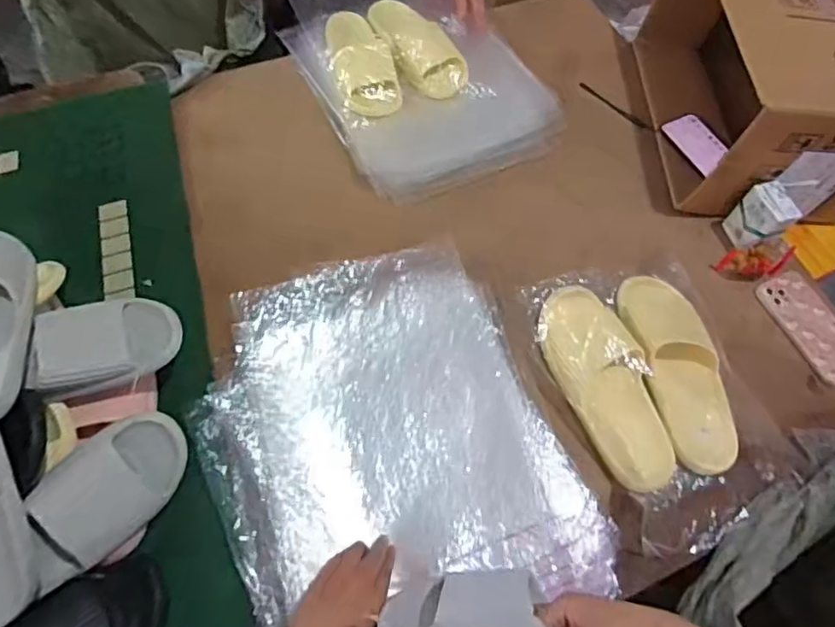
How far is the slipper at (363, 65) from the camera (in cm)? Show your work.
Edge pixels: (341, 11), (383, 117)
Physical span across the line of sight ≈ 19.6 cm
Apparent span = √((383 − 341)² + (117 − 11)²) = 114 px
Focal length ≈ 570 px
Distance = focal length × physical span ÷ apparent span = 570 × 19.6 ÷ 114 = 98.0 cm
